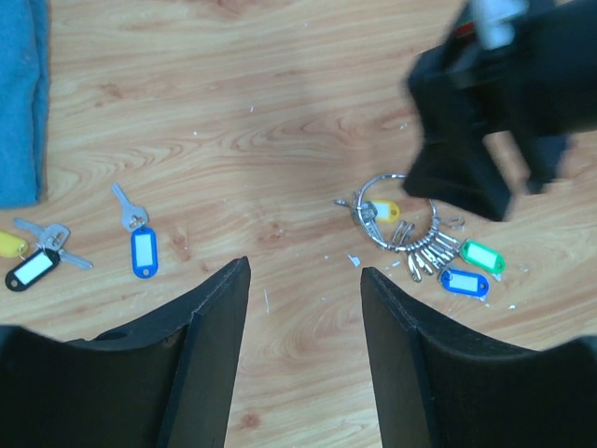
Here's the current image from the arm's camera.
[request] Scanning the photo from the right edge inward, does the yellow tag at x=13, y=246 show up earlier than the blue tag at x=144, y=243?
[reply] no
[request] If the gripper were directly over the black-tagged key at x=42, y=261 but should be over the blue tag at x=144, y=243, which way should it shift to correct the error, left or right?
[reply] right
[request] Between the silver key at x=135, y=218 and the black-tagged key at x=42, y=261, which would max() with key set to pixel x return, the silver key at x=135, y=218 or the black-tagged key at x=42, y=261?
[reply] the silver key
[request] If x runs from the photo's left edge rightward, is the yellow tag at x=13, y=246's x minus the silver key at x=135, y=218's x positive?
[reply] no
